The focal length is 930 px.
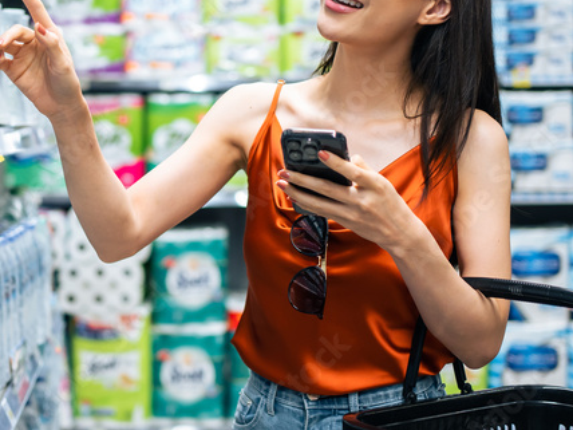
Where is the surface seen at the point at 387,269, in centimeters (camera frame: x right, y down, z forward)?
(16, 9, 154)

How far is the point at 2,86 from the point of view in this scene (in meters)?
2.15

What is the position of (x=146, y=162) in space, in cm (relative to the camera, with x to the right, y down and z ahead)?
(-66, -24, 432)

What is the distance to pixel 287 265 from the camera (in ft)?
5.10

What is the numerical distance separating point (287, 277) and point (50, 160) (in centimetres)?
280

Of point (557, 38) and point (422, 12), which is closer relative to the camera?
point (422, 12)

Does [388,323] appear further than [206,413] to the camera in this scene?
No

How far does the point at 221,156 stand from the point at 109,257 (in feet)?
0.92

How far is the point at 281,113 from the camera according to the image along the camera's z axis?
1670 mm

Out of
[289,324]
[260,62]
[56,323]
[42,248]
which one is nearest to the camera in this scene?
[289,324]

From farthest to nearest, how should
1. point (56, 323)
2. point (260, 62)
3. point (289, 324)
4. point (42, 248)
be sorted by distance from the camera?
point (260, 62) > point (56, 323) > point (42, 248) > point (289, 324)

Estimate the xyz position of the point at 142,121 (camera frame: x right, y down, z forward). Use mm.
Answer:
(-673, -439, 4299)

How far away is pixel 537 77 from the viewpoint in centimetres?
464

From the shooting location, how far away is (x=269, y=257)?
157 centimetres

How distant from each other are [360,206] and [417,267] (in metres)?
0.14

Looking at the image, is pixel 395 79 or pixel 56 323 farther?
pixel 56 323

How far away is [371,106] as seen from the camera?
167 cm

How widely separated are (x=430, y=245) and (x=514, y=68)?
136 inches

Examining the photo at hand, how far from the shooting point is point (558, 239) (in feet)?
15.2

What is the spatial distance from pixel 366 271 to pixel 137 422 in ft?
9.95

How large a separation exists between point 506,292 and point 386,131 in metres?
0.37

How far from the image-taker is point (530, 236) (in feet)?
15.1

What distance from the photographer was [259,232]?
1.60m
